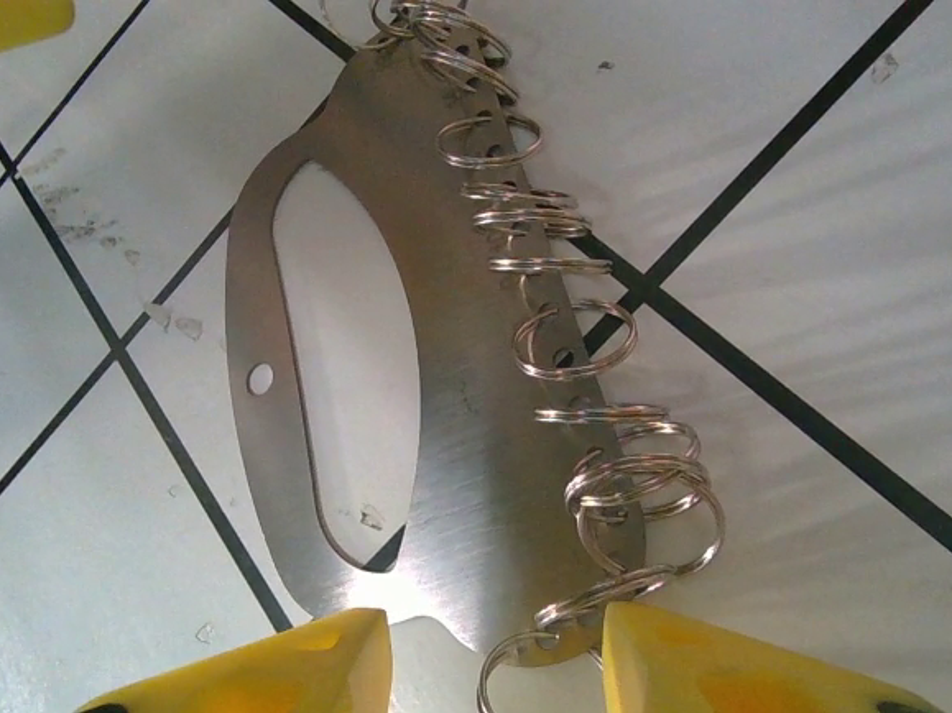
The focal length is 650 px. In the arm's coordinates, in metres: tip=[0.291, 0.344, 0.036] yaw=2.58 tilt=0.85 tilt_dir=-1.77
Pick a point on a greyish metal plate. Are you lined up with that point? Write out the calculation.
Greyish metal plate: at (492, 551)
Where the gripper would land if lowered straight down: (546, 635)
Offset right in the picture ≈ -0.010 m
Offset up in the picture ≈ 0.015 m
Picture right, in the arm's axes = (cos(yaw), sin(yaw)) = (cos(2.58), sin(2.58)) = (-0.846, 0.533)
Picture up, in the arm's axes = (-sin(yaw), cos(yaw)) = (-0.533, -0.846)
Move = offset right × picture right + offset up × picture up = -0.010 × (-0.846, 0.533) + 0.015 × (-0.533, -0.846) = (0.000, -0.018) m
Target = tip + move = (0.291, 0.344) + (0.000, -0.018) = (0.291, 0.326) m
Distance to move = √(0.000² + (-0.018)²) = 0.018 m
Lined up (within 0.02 m)? 0.018 < 0.02, so yes
